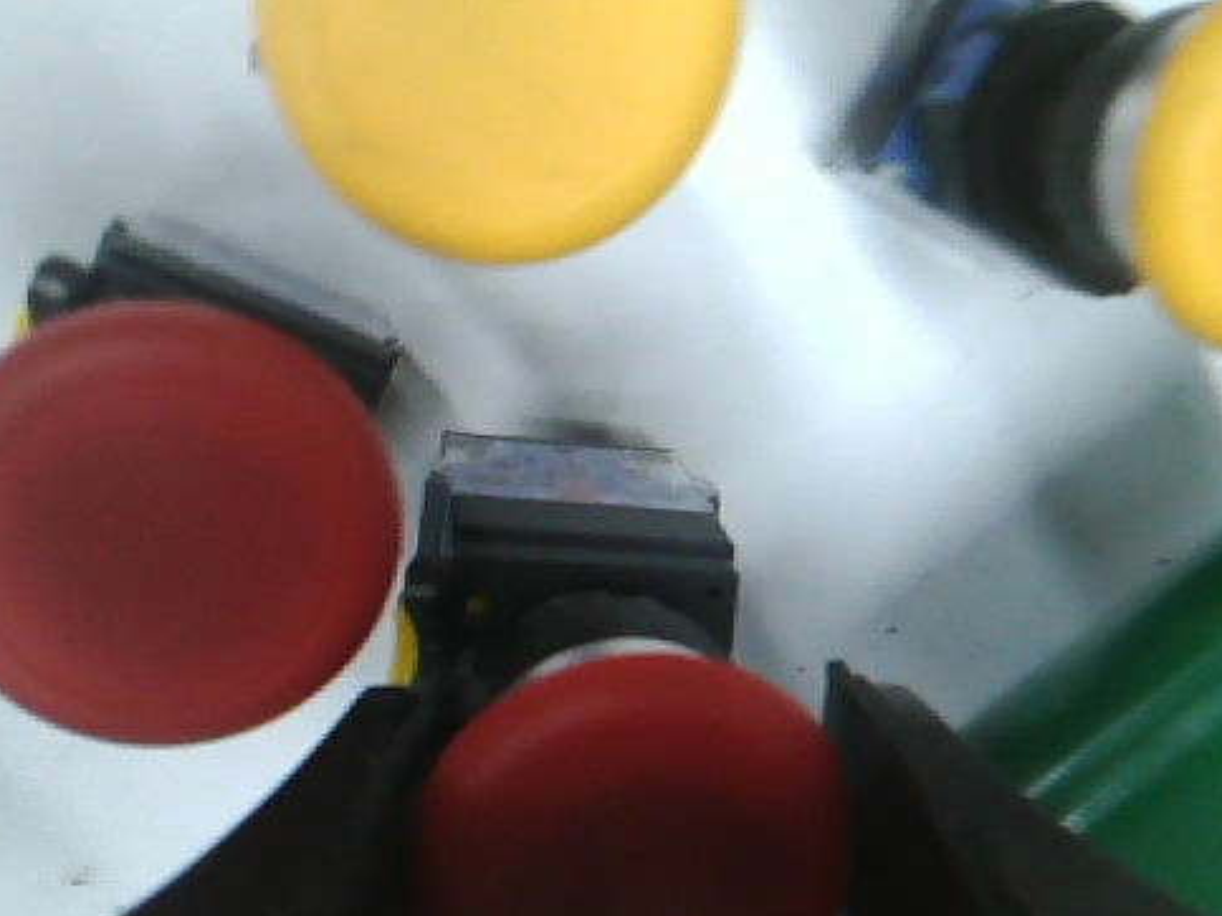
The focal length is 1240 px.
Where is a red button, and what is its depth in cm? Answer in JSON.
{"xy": [160, 497], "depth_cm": 10.1}
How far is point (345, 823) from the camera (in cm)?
8.8
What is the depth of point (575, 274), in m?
0.180
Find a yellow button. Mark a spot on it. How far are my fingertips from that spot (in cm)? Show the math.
Where the fingertips would meet: at (622, 845), depth ≈ 11.6 cm
Yellow button: at (504, 92), depth ≈ 9.8 cm
Forward = object depth − fingertip depth = 9.8 − 11.6 = -1.8 cm
Right of the fingertips ≈ -0.9 cm
Down from the fingertips ≈ -6.4 cm
Distance = √(forward² + right² + down²) = √((-1.8)² + (-0.9)² + (-6.4)²) = 6.7 cm
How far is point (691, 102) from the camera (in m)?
0.102
